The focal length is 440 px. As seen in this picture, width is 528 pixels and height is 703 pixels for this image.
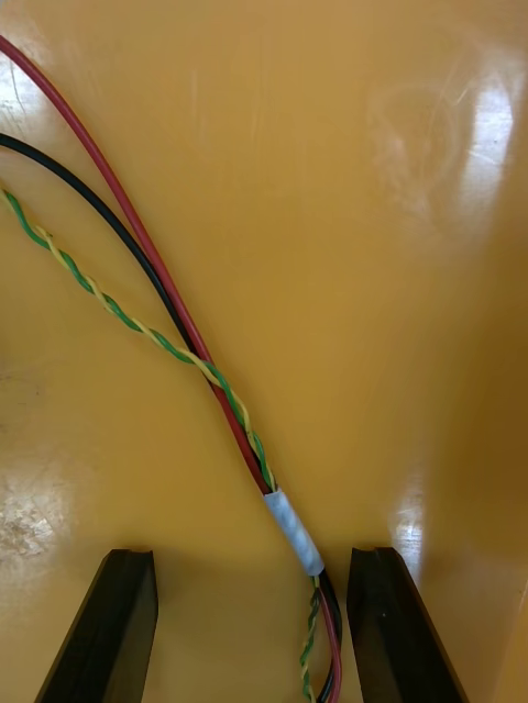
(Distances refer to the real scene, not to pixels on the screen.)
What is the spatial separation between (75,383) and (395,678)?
7.8 cm

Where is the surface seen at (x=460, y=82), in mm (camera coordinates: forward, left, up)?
(75, -36, 47)

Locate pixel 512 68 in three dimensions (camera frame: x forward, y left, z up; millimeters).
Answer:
(75, -45, 49)

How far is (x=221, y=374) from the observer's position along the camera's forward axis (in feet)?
0.287

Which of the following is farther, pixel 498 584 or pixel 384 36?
pixel 498 584

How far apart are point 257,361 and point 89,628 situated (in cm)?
5.7

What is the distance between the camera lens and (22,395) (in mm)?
88

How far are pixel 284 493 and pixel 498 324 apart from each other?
0.185 feet

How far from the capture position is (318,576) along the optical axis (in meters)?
0.100

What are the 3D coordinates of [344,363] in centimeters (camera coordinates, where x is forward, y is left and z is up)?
(8.8, -1.8, -0.2)

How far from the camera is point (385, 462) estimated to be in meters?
0.094

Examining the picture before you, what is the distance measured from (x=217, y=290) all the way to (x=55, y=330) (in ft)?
0.107

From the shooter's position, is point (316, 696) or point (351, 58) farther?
point (316, 696)

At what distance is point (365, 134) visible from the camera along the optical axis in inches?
3.02

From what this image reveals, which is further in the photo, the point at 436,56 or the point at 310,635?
the point at 310,635

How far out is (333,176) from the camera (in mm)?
78

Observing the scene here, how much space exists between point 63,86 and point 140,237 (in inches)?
1.10

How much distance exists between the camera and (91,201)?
0.256 ft

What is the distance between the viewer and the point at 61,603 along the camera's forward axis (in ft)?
0.331

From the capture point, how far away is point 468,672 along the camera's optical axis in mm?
109

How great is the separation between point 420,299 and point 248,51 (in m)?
0.054
